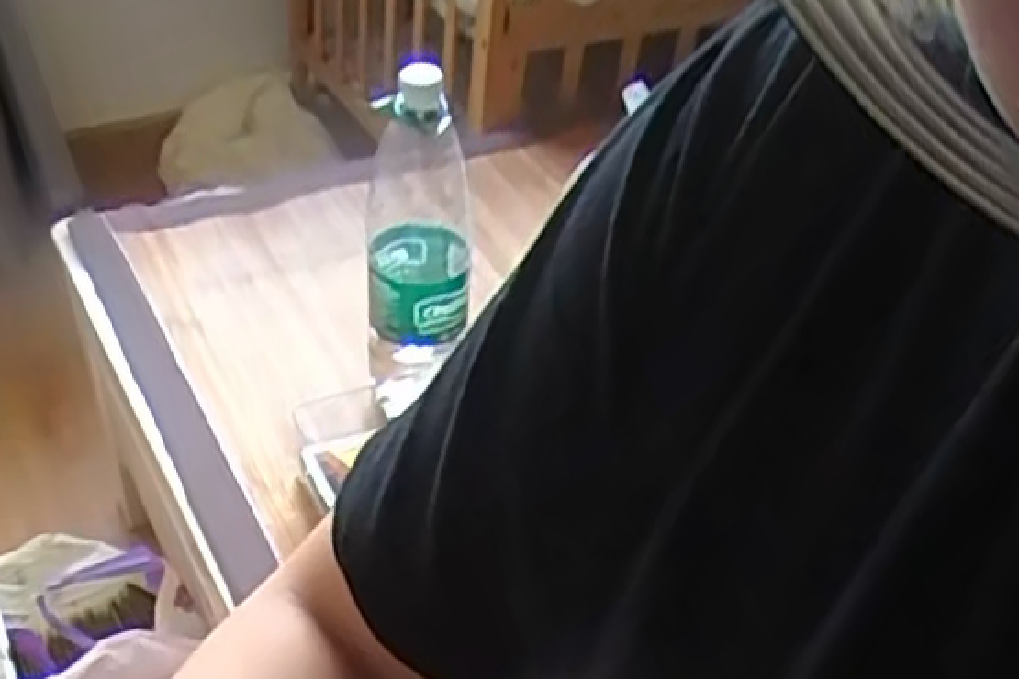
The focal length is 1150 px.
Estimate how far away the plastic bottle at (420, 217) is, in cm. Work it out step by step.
Endpoints: (411, 61), (409, 406)
Actual span ≈ 28.5 cm
Apparent span = √((411 − 409)² + (406 − 61)²) = 345 px
Depth = focal length × actual span ÷ apparent span = 1150 × 28.5 ÷ 345 = 95.0 cm
